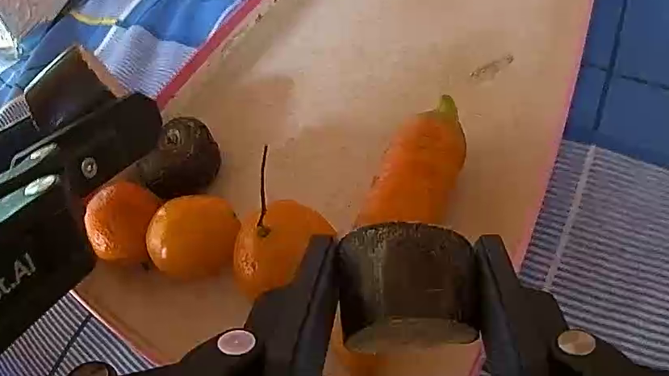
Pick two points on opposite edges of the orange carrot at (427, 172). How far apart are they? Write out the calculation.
Actual size ≈ 2.9 cm
Edges: (385, 153), (457, 186)
Apparent size = √((457 - 385)² + (186 - 153)²) = 79 px
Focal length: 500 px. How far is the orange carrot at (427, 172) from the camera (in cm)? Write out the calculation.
Depth = focal length × actual size / apparent size = 500 × 2.9 / 79 = 18.4 cm
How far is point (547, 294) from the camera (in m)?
0.092
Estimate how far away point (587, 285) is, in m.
0.162
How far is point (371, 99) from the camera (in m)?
0.241
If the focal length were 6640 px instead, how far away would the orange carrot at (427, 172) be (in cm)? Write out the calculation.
Depth = focal length × actual size / apparent size = 6640 × 2.9 / 79 = 243.7 cm
